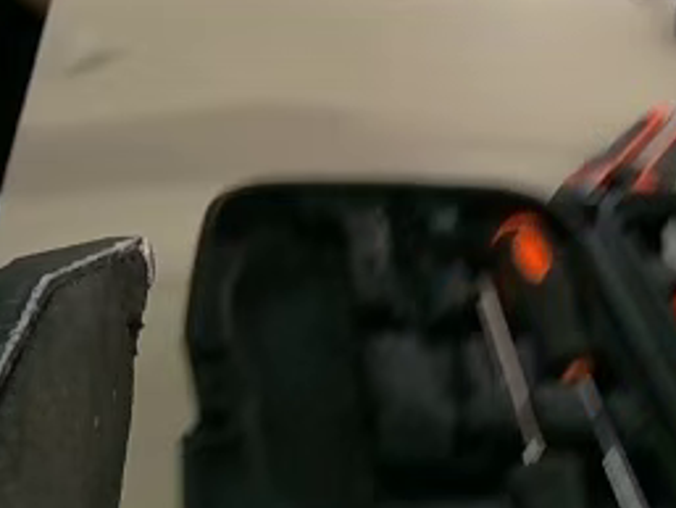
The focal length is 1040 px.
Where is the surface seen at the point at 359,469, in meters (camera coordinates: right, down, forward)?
(0.006, 0.060, 0.291)

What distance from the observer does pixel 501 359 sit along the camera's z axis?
319mm

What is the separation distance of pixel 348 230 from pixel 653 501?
148 mm

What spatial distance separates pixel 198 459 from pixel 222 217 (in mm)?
122

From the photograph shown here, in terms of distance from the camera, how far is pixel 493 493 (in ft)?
0.92

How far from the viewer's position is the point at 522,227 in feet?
1.24

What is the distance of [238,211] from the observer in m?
0.37

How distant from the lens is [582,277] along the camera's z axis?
0.35m

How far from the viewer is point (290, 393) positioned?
31.8cm

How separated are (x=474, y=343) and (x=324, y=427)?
56mm

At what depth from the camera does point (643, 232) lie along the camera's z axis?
38.8cm

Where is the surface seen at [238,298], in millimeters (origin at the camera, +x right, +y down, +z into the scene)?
(-32, 14, 349)

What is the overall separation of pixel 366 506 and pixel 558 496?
52 millimetres

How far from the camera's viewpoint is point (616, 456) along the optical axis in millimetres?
287

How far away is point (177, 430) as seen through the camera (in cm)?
32.5

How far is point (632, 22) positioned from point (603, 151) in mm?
248

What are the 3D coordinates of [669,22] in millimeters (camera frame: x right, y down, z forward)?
(232, -162, 710)
